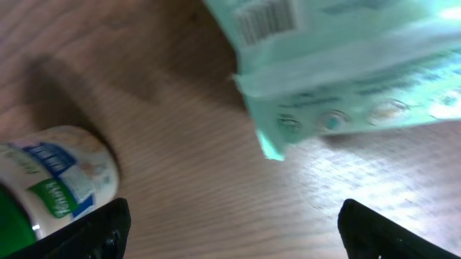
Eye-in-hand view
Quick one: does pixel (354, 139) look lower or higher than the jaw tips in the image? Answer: higher
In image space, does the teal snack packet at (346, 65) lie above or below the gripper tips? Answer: above
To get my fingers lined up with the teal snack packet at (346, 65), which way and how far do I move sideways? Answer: right: 4.0 cm
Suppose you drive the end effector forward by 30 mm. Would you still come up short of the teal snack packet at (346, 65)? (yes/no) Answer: no
